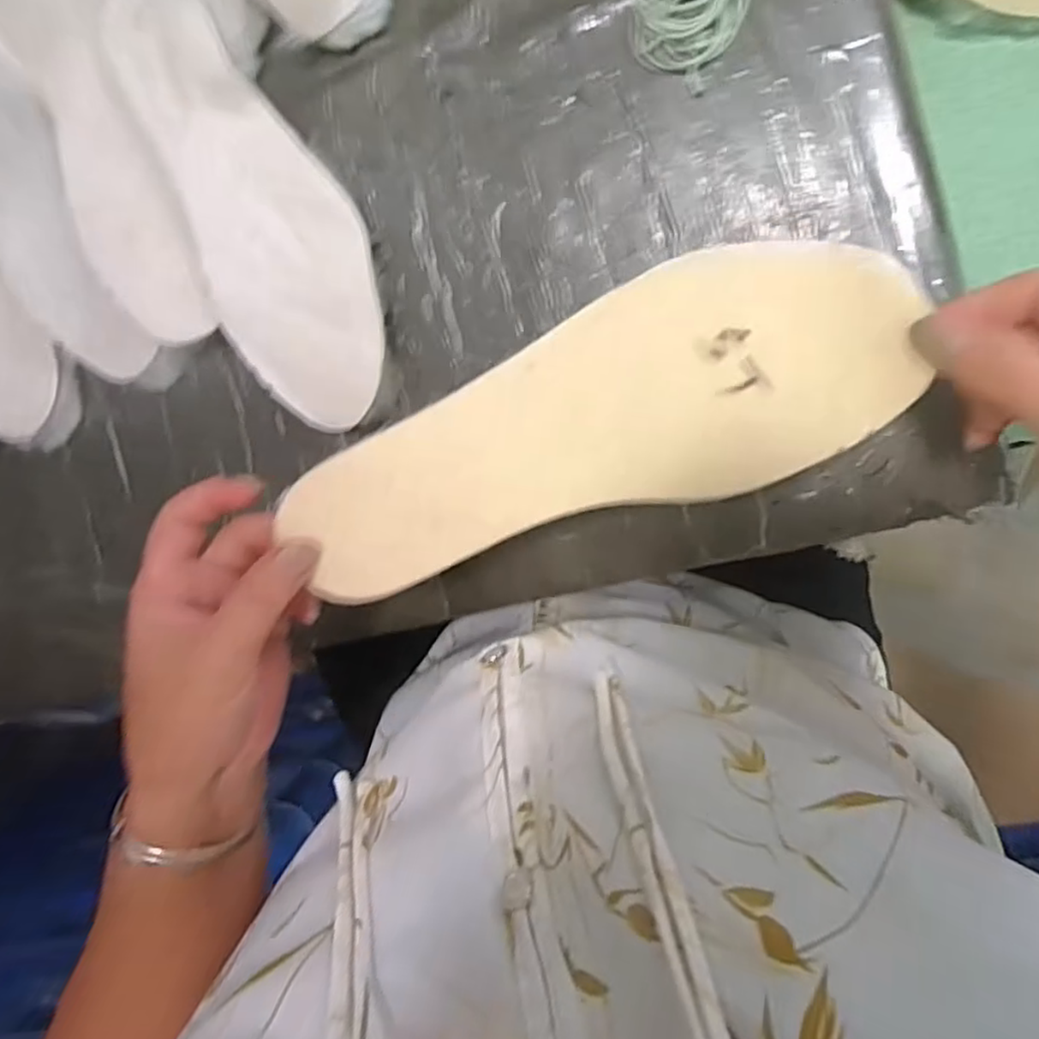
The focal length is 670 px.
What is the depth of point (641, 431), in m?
0.264
